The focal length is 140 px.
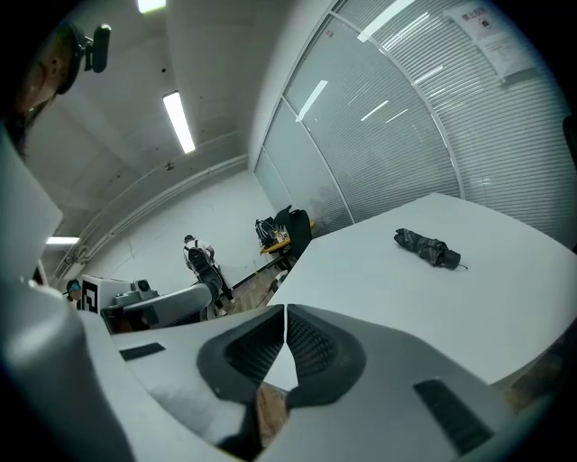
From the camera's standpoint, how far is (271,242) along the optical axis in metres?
1.889

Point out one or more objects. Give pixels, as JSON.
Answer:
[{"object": "umbrella", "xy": [428, 246]}]

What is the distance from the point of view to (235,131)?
7.240ft

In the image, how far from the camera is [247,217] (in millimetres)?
3090

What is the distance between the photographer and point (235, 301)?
7.758 ft

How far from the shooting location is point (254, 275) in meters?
3.153

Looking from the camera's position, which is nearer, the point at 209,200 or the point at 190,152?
the point at 190,152

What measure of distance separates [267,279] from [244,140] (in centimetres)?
295.5

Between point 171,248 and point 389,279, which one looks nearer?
point 389,279

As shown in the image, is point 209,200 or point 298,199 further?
point 209,200

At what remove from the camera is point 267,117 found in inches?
63.63

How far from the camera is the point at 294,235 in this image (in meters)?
1.398

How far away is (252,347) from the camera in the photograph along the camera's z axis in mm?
72

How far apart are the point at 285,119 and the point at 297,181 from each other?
2.876 ft

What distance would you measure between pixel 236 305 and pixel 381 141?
297.2cm

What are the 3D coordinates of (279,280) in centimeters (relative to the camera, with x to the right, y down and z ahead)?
(-8.3, 43.7, 121.0)

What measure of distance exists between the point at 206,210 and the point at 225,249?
3.264 feet

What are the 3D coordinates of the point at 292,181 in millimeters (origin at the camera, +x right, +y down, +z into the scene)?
(56, -800, 2068)
